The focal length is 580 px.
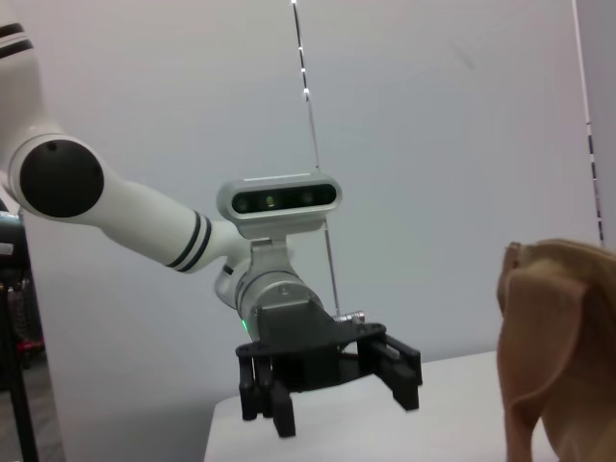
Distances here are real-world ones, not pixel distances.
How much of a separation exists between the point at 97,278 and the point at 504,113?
63.2 cm

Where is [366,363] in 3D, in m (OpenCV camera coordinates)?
(0.036, 0.091, 0.407)

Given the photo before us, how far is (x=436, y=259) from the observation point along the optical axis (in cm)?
86.4

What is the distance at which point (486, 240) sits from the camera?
34.25 inches

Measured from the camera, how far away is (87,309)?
0.819 meters

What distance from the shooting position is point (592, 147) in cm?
87.8

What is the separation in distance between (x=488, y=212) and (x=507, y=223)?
3.4 cm

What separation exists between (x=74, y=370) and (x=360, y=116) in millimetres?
539

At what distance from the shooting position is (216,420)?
767 mm

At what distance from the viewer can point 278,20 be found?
0.825m

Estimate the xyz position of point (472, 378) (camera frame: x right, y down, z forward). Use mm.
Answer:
(208, 193, 773)

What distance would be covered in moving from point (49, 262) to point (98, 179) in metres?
0.417

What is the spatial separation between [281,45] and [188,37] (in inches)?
5.10

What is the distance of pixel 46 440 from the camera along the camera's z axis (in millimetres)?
1908

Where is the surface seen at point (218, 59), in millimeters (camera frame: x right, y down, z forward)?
(-135, -242, 820)

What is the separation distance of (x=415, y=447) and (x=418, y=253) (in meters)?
0.315

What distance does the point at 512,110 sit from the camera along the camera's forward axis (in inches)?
34.04

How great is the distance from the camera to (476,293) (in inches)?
34.30
